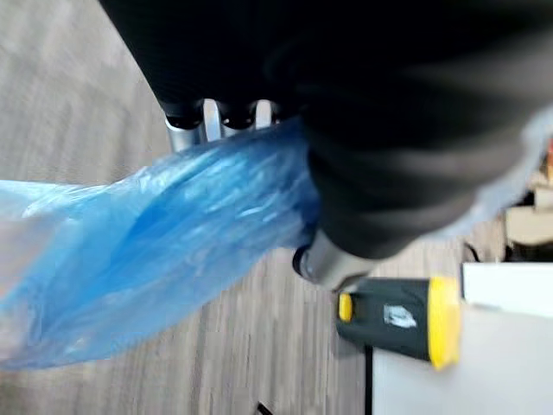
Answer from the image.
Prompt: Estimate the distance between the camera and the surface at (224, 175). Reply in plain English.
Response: Depth: 9.7cm.

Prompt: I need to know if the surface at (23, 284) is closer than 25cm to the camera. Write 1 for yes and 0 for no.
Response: 1

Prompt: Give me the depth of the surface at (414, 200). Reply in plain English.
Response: The depth is 6.4cm.

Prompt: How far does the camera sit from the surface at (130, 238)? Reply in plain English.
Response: About 10.1cm from the camera.

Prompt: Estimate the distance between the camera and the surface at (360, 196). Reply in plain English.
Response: Around 6.7cm.

